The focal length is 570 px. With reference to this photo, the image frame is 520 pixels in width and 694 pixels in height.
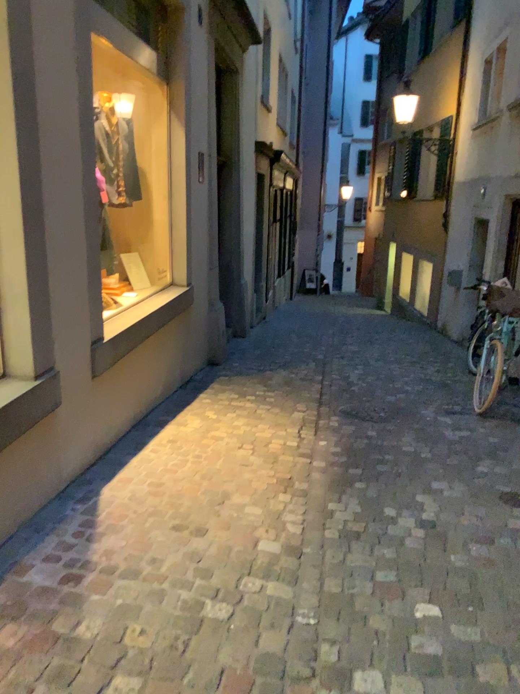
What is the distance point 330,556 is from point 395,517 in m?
0.54

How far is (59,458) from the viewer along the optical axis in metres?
2.87

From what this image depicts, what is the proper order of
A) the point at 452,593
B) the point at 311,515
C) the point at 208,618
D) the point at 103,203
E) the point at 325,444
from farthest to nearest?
the point at 103,203
the point at 325,444
the point at 311,515
the point at 452,593
the point at 208,618

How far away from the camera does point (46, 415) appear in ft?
8.78

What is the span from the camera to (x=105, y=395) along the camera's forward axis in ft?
11.3

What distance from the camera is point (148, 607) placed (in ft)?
6.80

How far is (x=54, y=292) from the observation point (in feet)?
8.91

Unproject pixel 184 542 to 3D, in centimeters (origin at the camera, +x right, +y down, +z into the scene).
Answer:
(-33, 90, 255)

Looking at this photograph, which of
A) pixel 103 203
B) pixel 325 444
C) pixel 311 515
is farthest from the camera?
pixel 103 203

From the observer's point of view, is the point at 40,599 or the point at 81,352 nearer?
the point at 40,599

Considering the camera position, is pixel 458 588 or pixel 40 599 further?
pixel 458 588

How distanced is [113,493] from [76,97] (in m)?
1.97

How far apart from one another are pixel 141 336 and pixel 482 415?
2.87m

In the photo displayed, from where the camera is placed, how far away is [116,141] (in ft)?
15.1

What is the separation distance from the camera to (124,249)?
4.71m

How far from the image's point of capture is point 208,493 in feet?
10.1

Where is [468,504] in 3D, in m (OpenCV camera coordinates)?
(1.14, 0.90, 3.12)

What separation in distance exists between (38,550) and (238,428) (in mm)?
2048

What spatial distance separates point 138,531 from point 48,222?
1468 mm

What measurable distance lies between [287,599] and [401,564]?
58 cm

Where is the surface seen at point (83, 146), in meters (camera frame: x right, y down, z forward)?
(-0.89, -0.98, 2.92)

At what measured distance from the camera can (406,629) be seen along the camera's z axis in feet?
6.80
